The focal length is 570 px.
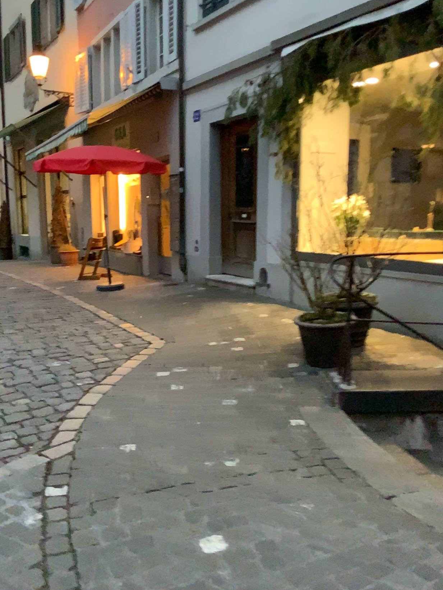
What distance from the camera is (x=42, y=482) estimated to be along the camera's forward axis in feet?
9.05

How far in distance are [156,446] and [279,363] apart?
5.97 ft

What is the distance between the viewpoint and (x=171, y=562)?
7.01 ft

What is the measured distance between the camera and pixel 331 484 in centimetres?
270

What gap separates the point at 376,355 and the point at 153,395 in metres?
1.87

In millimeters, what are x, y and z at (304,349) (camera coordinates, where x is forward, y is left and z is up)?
(4587, -659, -440)

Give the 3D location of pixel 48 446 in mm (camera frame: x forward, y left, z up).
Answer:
(3157, 963, -845)

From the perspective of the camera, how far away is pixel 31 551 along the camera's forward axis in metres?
2.20

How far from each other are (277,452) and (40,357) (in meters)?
2.64

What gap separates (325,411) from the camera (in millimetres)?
3682

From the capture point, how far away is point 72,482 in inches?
108

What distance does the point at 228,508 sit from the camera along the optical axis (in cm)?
249

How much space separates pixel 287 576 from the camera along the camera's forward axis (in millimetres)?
2041

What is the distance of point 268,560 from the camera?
2.13 meters

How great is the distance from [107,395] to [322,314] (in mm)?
1681

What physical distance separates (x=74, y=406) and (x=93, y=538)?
1559 millimetres

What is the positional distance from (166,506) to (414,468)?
134cm

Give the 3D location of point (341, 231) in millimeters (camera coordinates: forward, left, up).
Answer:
(4695, -984, 519)
